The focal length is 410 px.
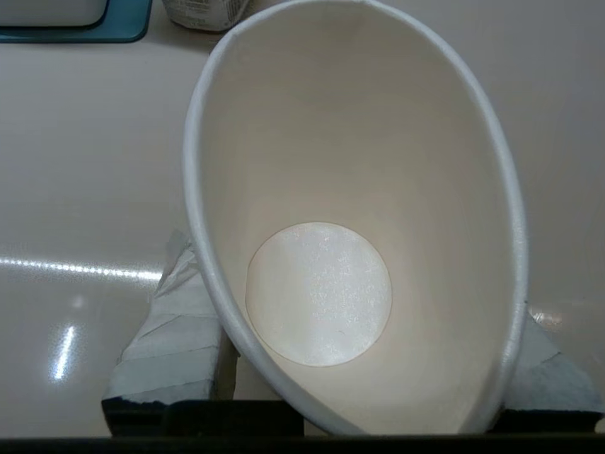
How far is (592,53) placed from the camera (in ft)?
0.763

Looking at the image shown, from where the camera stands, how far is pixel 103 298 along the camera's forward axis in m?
0.179

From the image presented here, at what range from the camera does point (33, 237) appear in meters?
0.189

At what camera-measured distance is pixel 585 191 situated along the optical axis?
200 millimetres

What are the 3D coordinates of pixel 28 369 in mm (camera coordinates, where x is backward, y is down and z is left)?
(-168, 60, 115)

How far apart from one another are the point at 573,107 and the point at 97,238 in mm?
251

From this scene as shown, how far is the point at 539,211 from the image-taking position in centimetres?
19.6

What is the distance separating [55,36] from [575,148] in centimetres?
29.0

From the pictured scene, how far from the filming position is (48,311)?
17.7cm

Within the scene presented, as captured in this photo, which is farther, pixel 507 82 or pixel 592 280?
pixel 507 82

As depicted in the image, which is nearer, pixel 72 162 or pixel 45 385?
pixel 45 385

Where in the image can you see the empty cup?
[353, 190]

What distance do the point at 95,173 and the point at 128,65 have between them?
0.226 feet

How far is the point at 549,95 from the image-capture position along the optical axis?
221 mm

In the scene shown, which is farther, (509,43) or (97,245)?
(509,43)

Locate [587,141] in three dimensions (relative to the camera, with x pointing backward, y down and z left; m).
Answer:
(-0.211, -0.044, -0.145)

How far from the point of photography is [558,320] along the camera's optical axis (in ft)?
0.582

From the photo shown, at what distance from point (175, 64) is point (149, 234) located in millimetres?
103
